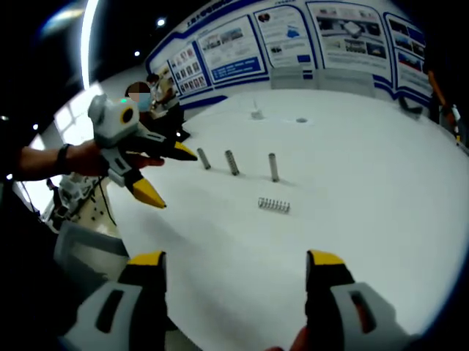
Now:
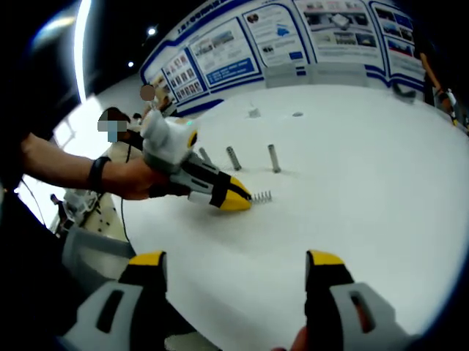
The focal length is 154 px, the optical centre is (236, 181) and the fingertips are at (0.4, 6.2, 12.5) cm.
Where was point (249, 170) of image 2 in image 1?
[247, 176]
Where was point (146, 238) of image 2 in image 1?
[139, 236]
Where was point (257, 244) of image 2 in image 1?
[255, 249]
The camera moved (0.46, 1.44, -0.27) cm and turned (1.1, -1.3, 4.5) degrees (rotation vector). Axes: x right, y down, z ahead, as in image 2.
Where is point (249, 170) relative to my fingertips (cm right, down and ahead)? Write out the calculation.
In image 1: (247, 176)
Lens distortion: small
With the camera's turn undone = (247, 176) rotated by (-1.1, 1.3, -4.5) degrees = (250, 178)
Disparity in y = 178 - 170 = 8 px, too small to triangulate
Depth by eye ≈ 33.0 cm
Right of the camera = (x - centre x) · depth / focal length = (249 - 236) · 33.0 / 154 = 2.8 cm
Down from the camera = (y - centre y) · depth / focal length = (170 - 181) · 33.0 / 154 = -2.4 cm
From the fingertips = (right, down, depth) - fingertips = (2.8, -2.4, 33.0) - (0.4, 6.2, 12.5) = (2.4, -8.6, 20.5) cm
Between the fingers? no
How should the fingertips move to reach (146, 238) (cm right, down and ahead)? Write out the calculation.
In image 1: (139, 236)
Lens distortion: too large to triangulate
Depth by eye ≈ 28.0 cm
Right of the camera ≈ -19.8 cm
Down from the camera ≈ 12.6 cm
From the fingertips = (right, down, depth) - fingertips = (-19.8, 12.6, 28.0) - (0.4, 6.2, 12.5) = (-20.2, 6.4, 15.5) cm
Between the fingers? no
